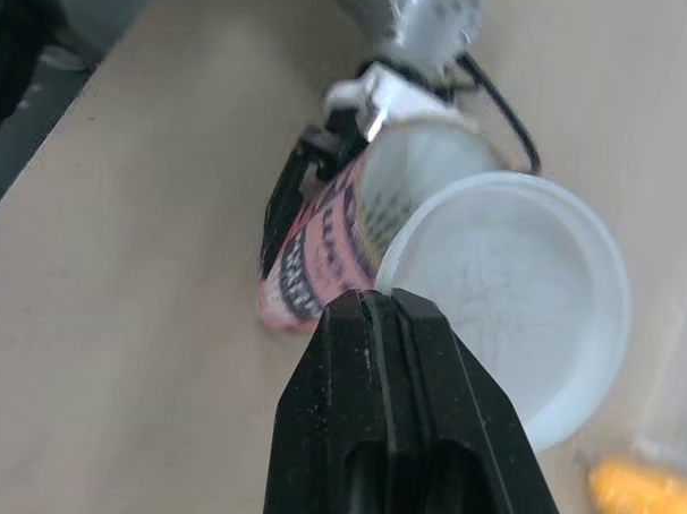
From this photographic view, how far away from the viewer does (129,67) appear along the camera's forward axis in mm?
250

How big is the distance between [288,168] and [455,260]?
0.14 metres

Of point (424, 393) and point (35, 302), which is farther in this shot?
point (35, 302)

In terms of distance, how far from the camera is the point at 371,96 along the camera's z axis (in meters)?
0.22

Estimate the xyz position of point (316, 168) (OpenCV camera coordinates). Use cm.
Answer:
(-1.4, -4.8, 24.0)

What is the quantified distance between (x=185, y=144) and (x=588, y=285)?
223 mm

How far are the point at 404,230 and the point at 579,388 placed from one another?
6.3 centimetres

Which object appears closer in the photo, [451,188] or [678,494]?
[451,188]

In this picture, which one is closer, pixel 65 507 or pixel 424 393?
pixel 424 393

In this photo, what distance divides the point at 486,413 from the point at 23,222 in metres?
0.25

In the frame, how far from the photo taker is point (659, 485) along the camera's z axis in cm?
33.2

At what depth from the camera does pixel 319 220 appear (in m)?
0.16

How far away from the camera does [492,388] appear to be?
0.07m

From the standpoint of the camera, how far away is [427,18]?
244 mm

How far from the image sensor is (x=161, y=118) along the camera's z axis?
9.99 inches

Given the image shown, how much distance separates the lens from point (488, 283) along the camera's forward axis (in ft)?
0.40

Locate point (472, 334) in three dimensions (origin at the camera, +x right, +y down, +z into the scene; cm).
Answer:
(3.5, 2.1, 12.1)

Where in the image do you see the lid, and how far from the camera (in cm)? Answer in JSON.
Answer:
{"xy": [507, 293], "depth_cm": 12.2}
